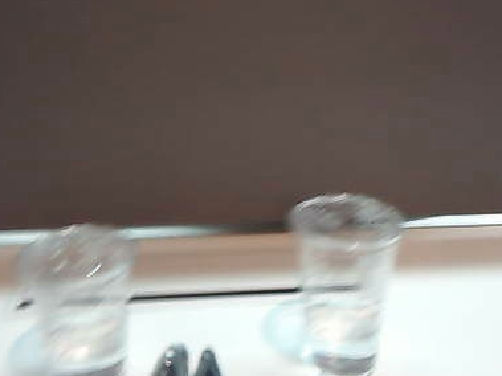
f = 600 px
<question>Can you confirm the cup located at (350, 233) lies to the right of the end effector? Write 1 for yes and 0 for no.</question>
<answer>1</answer>
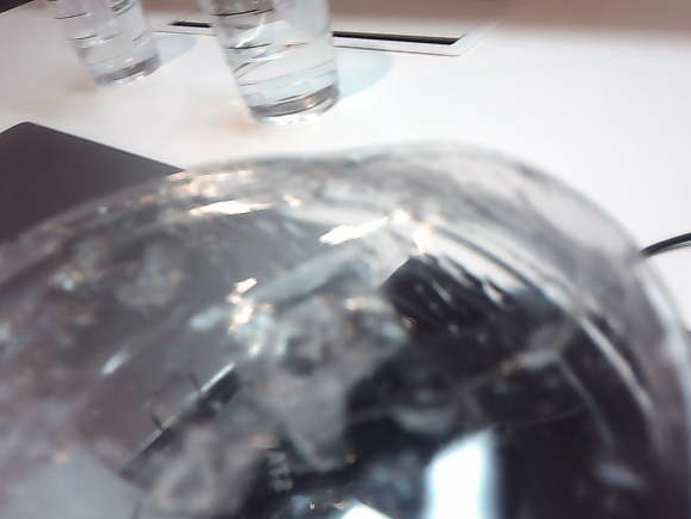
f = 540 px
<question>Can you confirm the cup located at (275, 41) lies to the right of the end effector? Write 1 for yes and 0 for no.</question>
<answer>0</answer>
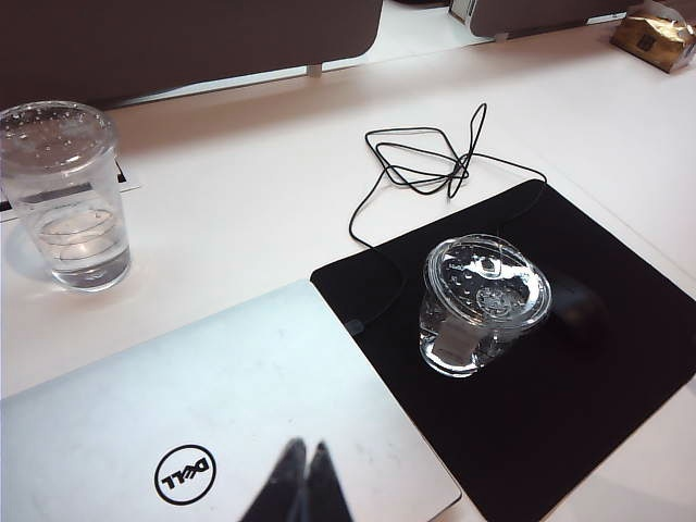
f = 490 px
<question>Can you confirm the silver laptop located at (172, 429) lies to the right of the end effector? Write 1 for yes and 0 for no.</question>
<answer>0</answer>
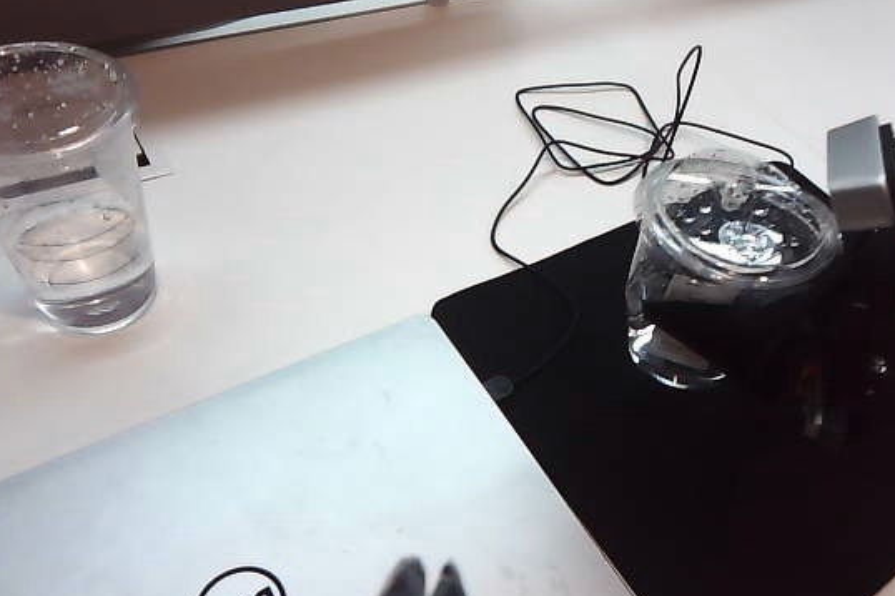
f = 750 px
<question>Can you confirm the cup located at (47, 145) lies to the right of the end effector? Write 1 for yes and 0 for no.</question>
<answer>0</answer>
